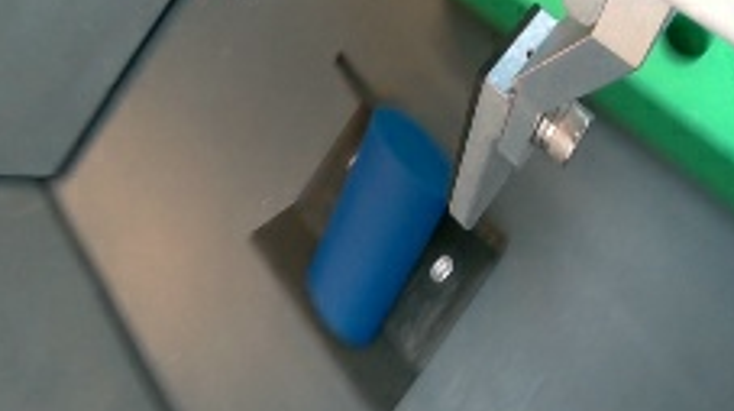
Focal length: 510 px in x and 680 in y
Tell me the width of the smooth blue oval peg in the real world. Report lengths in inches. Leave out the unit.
2.1
